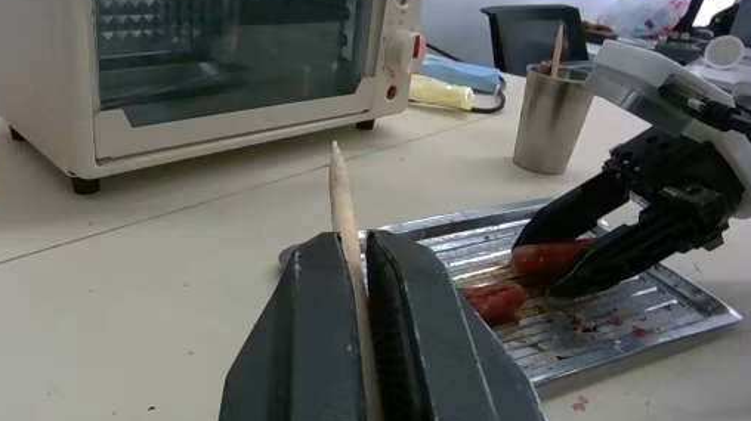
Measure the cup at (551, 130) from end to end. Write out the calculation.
Actual span ≈ 9.9 cm
Opposite edges: (545, 172), (562, 67)
Apparent span = √((562 − 545)² + (172 − 67)²) = 106 px
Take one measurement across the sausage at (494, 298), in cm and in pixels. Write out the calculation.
Actual span ≈ 1.9 cm
Opposite edges: (492, 284), (498, 321)
Apparent span = √((498 − 492)² + (321 − 284)²) = 37 px
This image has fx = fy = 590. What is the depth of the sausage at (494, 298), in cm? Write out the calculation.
Distance = focal length × actual span / apparent span = 590 × 1.9 / 37 = 30.3 cm
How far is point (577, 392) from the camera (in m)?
0.256
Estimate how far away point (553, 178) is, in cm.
51.1
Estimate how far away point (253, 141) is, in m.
0.459
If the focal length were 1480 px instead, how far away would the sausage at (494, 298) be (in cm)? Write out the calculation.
Distance = focal length × actual span / apparent span = 1480 × 1.9 / 37 = 76.0 cm
